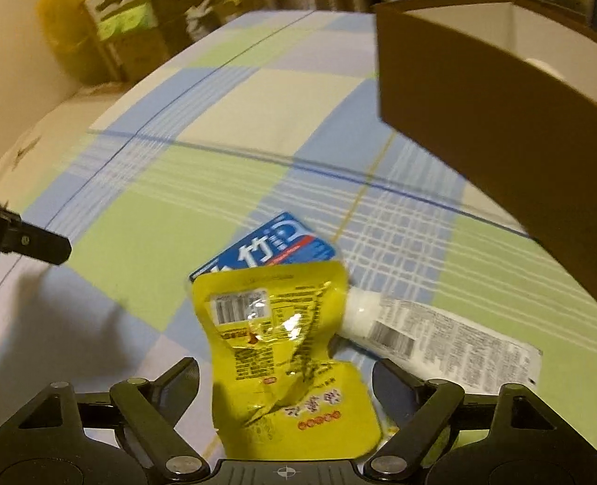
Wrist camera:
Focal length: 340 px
The point at <55, 221> is how far from the camera?
a) 62 cm b) 31 cm c) 15 cm
b
Taking depth into account, what's the distance between the point at <366, 172> and the point at <236, 310>?
a) 17 cm b) 8 cm c) 36 cm d) 3 cm
a
Please estimate how far the point at <55, 221> lies from the point at <533, 294>.
a) 43 cm b) 20 cm c) 29 cm d) 13 cm
a
